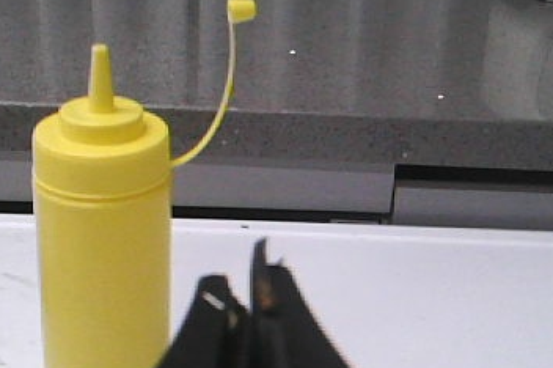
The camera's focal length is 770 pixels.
Follow the gripper's pointing line: does it get within 3 centimeters of the bottle?

no

What distance along the pointing axis separates the jaws from the bottle? Use cm.

20.4 centimeters

